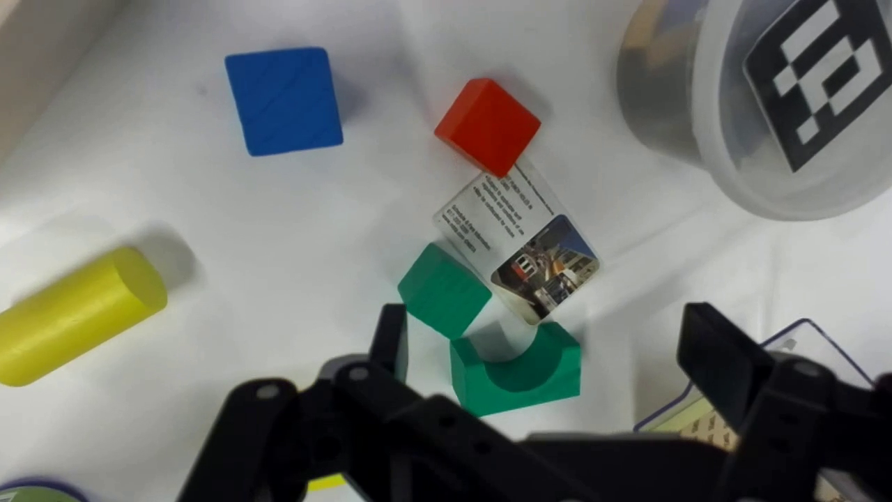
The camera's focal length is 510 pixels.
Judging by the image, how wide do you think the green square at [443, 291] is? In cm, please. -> About 3.8 centimeters.
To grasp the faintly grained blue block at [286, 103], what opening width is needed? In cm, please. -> Close to 3.0 centimeters.
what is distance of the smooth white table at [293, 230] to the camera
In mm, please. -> 229 millimeters or so.
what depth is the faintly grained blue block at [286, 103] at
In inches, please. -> Estimated at 6.2 inches.
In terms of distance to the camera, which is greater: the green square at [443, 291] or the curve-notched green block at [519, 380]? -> The farther one is the curve-notched green block.
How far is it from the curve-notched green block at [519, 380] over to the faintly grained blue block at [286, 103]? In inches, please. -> Just about 6.7 inches.
